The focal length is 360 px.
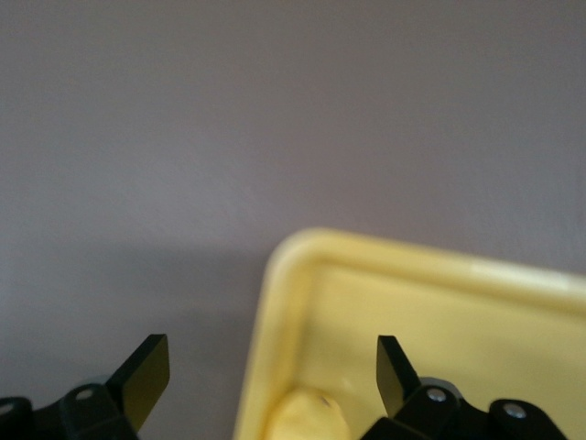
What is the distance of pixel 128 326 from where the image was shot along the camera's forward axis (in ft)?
0.986

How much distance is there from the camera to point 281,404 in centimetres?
24.7

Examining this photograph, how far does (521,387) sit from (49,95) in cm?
47.0

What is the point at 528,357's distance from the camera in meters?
0.228

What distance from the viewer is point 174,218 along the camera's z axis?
0.979 feet

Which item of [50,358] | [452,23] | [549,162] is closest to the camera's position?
[549,162]

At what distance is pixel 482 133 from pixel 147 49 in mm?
291

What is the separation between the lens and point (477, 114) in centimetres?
24.2

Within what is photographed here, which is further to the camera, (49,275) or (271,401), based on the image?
(49,275)

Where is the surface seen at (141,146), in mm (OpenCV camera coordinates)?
(-137, -69, 313)

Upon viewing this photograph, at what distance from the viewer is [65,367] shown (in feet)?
1.026

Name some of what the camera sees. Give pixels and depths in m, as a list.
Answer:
- potato (307, 417): 0.235 m

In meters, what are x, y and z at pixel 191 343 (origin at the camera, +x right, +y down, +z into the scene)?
(-0.083, 0.096, 0.283)

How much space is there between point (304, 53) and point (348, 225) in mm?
142

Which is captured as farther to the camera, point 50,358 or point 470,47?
point 50,358

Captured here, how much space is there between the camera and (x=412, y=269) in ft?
0.806

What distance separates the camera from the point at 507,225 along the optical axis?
23.1 centimetres

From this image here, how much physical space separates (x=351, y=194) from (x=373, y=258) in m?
0.049
